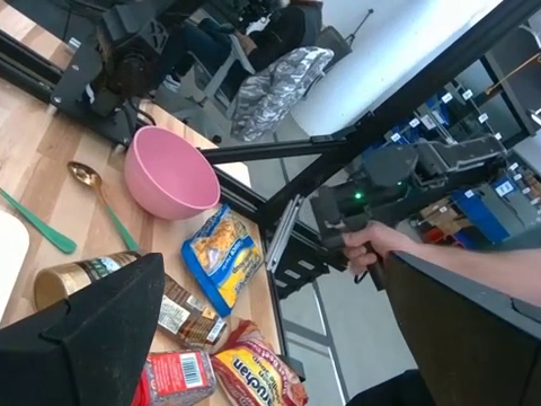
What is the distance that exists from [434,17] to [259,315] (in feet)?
12.720

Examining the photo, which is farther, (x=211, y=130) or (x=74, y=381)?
(x=211, y=130)

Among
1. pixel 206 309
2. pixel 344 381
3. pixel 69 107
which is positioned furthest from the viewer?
pixel 344 381

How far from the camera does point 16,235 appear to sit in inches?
10.73

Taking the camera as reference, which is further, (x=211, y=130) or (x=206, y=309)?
(x=211, y=130)

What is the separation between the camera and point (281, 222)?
70.2 centimetres

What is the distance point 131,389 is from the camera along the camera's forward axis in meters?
0.080

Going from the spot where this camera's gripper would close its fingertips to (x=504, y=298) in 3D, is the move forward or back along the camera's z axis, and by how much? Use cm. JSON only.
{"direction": "back", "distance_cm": 3.2}

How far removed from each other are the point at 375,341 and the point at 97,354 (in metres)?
3.031

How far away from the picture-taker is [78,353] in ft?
0.192

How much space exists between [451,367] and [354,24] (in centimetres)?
409.7

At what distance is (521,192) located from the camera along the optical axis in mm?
4498

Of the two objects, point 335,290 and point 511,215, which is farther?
point 511,215

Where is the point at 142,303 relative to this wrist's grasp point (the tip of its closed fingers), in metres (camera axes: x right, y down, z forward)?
(-0.034, 0.004, -0.024)

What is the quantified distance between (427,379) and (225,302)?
0.433 meters

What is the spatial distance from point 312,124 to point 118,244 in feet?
12.851

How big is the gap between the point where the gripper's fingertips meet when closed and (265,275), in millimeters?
553

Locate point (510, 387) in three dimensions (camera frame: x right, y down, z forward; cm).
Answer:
(4.2, 3.2, 6.6)

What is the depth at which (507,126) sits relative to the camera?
4.603 metres

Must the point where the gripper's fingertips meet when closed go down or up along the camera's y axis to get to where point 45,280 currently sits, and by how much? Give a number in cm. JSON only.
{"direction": "down", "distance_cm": 4.9}

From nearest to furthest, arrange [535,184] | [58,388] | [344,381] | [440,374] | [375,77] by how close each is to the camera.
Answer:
[58,388]
[440,374]
[344,381]
[375,77]
[535,184]

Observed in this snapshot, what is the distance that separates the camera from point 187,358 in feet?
1.110

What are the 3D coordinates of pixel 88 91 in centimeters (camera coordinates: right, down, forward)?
(-26.9, -16.4, 52.0)

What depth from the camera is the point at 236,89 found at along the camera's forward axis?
2298 millimetres

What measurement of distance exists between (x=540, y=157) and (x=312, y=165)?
4832 mm

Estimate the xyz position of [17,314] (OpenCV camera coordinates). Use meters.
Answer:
(-0.228, 0.100, 0.310)

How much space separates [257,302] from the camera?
58.5 centimetres
